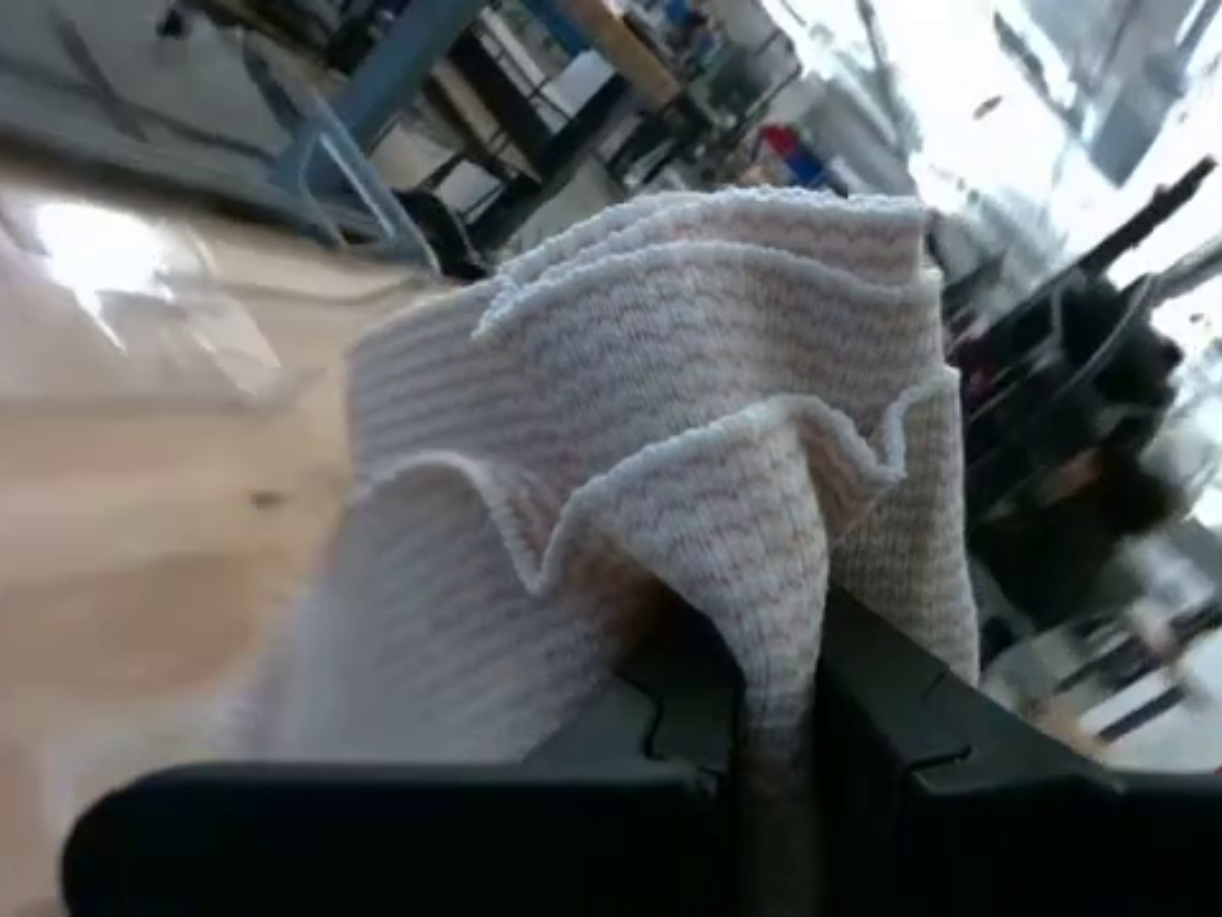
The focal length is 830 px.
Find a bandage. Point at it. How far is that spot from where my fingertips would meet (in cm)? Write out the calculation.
Where the fingertips would meet: at (746, 609), depth ≈ 11.0 cm
Bandage: at (691, 383), depth ≈ 8.5 cm
Forward = object depth - fingertip depth = 8.5 - 11.0 = -2.5 cm
Right of the fingertips ≈ -0.8 cm
Down from the fingertips ≈ -2.7 cm
Straight-line distance = sqrt(forward^2 + right^2 + down^2) = sqrt((-2.5)^2 + (-0.8)^2 + (-2.7)^2) = 3.8 cm
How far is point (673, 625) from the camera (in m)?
0.087
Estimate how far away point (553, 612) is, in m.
0.091
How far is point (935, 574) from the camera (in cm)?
9.4
